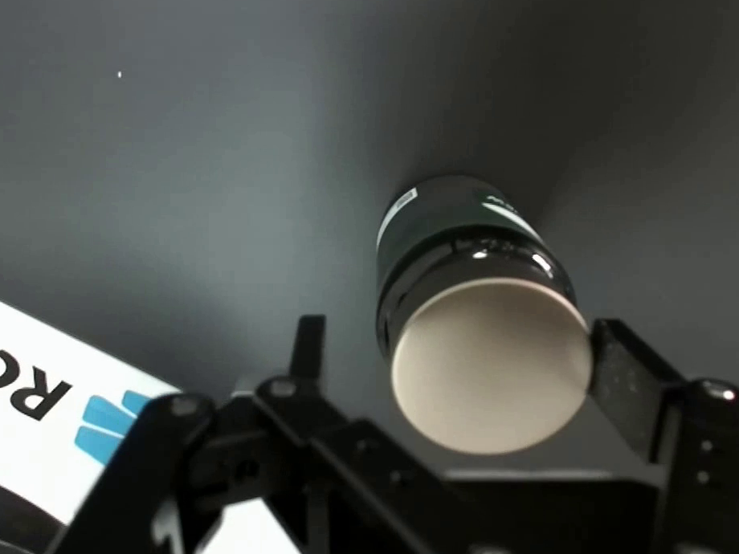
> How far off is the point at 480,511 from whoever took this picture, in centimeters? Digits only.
7.8
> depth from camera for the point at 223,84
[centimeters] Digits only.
24.6
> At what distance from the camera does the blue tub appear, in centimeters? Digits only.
not in view
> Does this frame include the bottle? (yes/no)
yes
